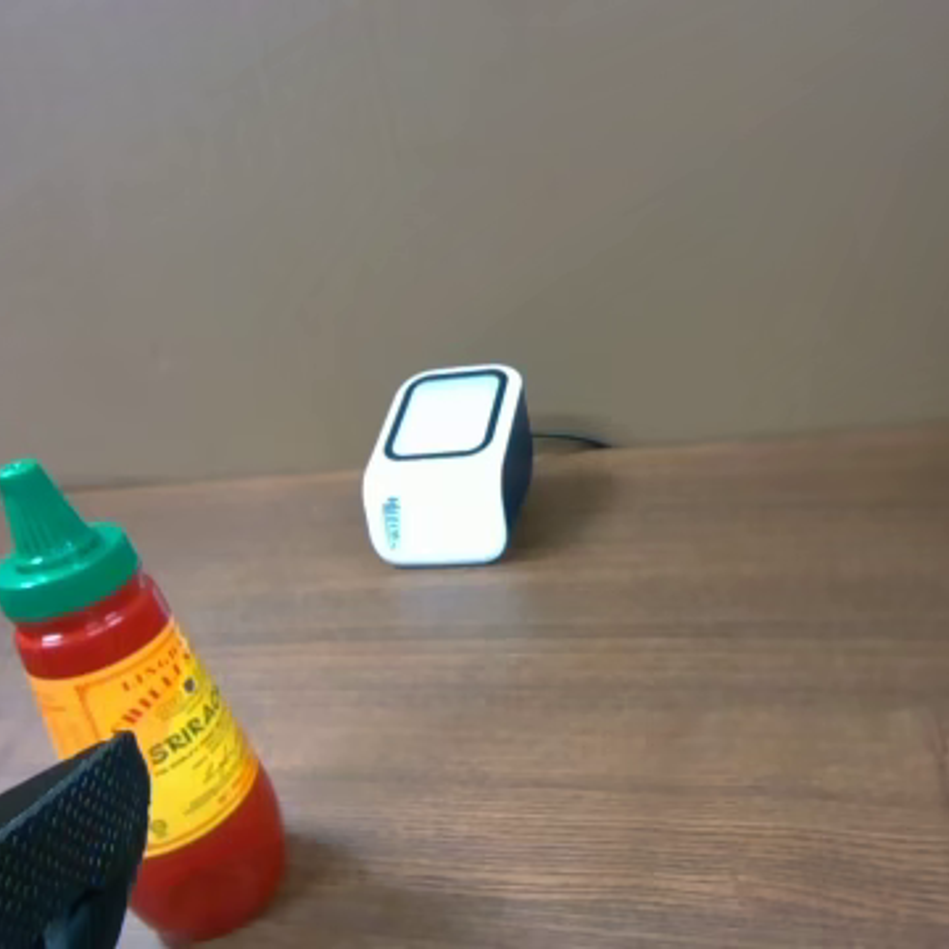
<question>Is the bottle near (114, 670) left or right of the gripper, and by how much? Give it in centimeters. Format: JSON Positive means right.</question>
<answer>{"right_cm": -13.9}</answer>
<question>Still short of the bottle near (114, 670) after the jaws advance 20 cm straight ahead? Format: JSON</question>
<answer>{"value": false}</answer>
